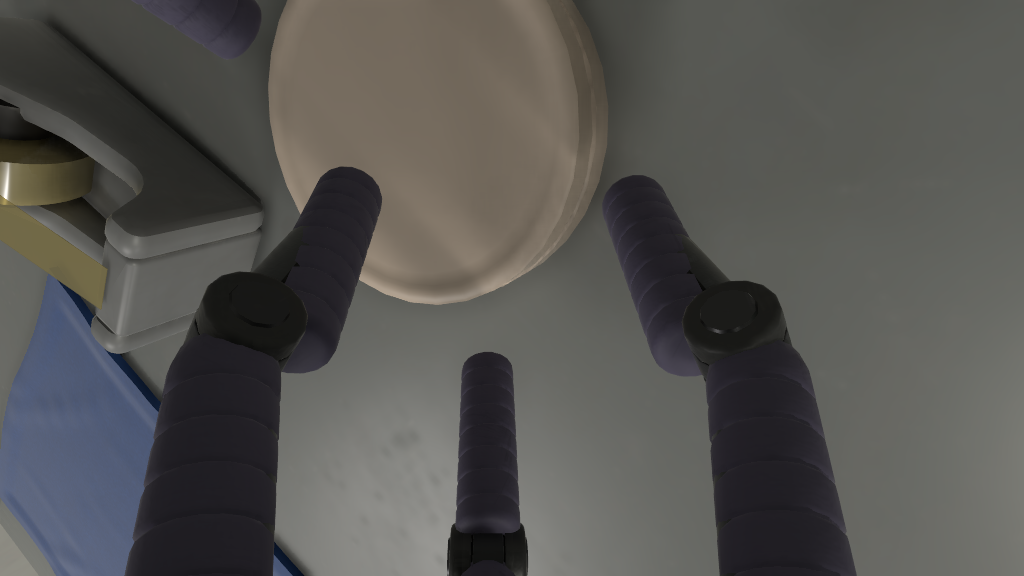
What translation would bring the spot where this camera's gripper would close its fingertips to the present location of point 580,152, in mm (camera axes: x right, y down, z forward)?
(22, -36, 21)

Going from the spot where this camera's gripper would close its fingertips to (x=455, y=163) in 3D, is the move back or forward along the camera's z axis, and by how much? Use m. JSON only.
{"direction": "forward", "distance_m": 0.036}

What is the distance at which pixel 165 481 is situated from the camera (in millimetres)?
62

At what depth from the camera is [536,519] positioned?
0.714ft

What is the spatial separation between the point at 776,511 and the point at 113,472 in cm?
41.0

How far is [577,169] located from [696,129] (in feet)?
0.109

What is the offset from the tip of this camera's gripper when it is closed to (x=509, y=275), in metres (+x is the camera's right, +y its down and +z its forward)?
(0.004, -0.004, 0.037)

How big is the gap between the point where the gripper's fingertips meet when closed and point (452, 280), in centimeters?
5.0

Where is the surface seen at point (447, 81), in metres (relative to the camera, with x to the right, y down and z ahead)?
(-0.018, -0.056, 0.159)

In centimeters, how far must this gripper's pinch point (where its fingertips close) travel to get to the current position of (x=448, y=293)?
5.1

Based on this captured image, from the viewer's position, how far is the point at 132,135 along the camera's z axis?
0.745ft

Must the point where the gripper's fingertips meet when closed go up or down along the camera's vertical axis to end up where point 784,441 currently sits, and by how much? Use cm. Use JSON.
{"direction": "down", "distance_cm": 1.7}

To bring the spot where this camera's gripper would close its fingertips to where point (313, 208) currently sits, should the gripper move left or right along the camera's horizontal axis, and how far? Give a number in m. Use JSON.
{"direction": "left", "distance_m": 0.032}

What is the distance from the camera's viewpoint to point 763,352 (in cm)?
7.8

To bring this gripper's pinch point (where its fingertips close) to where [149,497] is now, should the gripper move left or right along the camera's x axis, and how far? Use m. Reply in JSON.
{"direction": "left", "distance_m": 0.034}

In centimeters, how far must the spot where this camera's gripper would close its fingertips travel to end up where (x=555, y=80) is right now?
5.6

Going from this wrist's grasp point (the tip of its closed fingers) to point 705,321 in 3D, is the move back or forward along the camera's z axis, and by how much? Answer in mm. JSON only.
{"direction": "back", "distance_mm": 46}

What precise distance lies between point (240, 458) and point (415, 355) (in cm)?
15.6

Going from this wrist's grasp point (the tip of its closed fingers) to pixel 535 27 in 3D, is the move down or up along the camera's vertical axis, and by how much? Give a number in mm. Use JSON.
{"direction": "up", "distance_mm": 65}

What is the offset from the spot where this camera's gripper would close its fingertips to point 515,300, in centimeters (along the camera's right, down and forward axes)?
(0.6, 0.4, 6.4)
